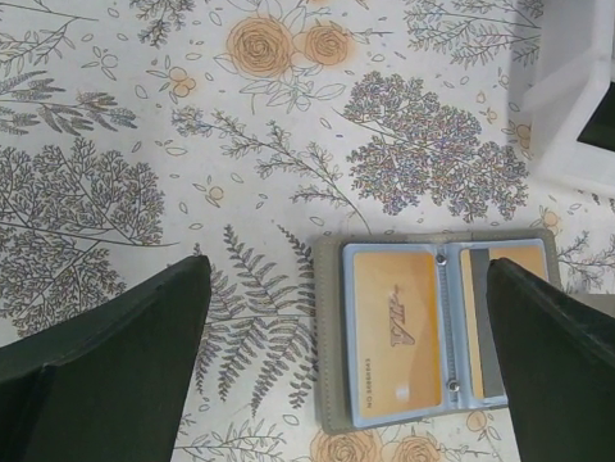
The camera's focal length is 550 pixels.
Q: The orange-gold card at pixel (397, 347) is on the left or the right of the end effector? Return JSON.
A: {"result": "right"}
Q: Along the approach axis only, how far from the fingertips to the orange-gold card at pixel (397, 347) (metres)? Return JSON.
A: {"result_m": 0.050}
